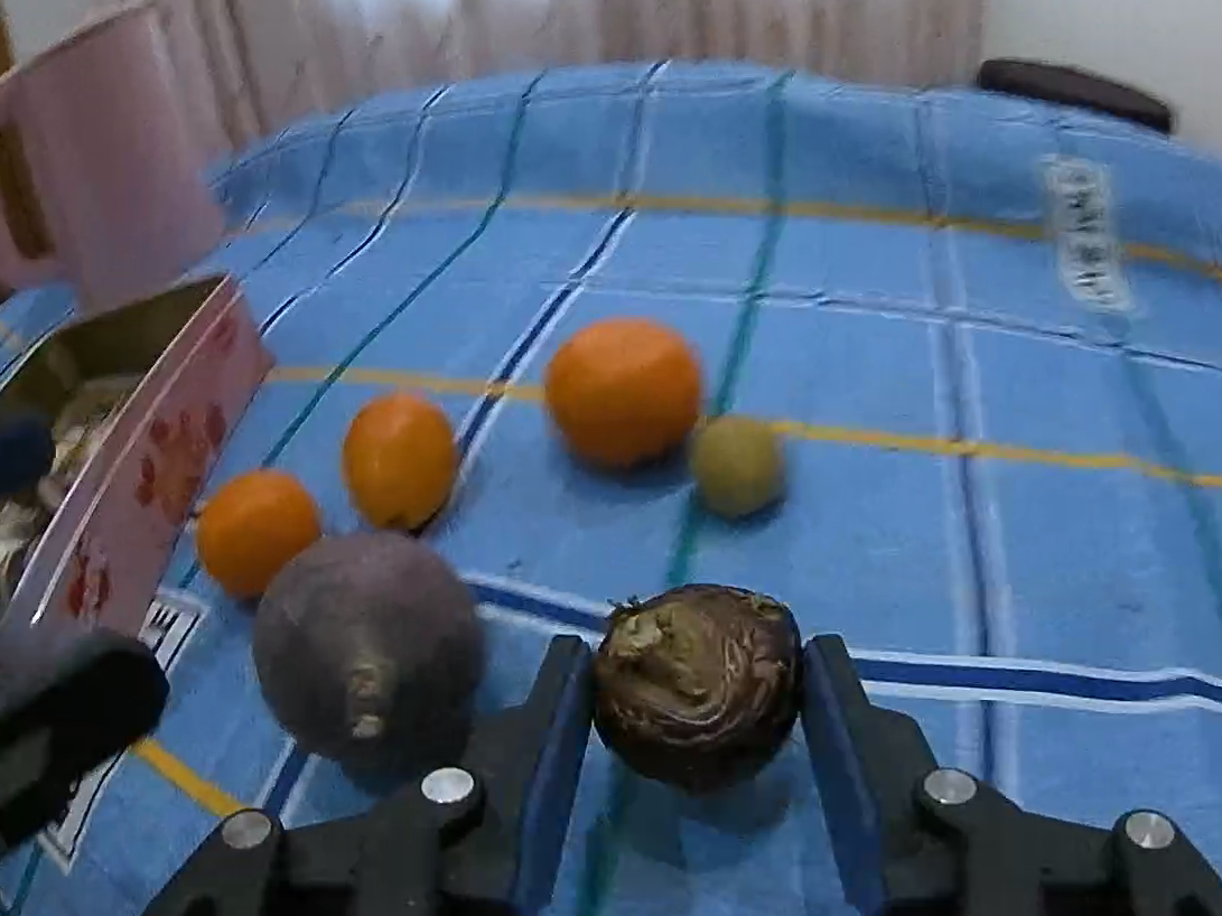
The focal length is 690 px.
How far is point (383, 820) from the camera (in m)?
0.069
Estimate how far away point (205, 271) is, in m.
0.374
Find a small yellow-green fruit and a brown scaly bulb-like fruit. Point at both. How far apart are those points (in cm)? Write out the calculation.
Small yellow-green fruit: at (736, 456), depth: about 17.8 cm
Brown scaly bulb-like fruit: at (698, 667), depth: about 11.0 cm
Offset in the image plane: about 3.8 cm
Depth offset = 17.8 - 11.0 = 6.8 cm
Distance = sqrt(offset in the image plane^2 + depth offset^2) = sqrt(3.8^2 + 6.8^2) = 7.8 cm
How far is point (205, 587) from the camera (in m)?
0.175
